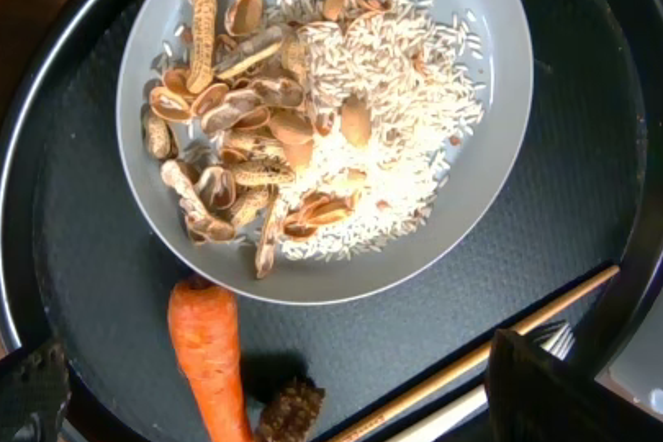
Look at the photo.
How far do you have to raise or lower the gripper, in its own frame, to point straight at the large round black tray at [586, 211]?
You'd move 8.1 cm down.
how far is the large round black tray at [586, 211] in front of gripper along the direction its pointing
19.1 cm or so.
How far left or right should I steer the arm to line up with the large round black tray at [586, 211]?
It comes to 17.5 cm to the right.
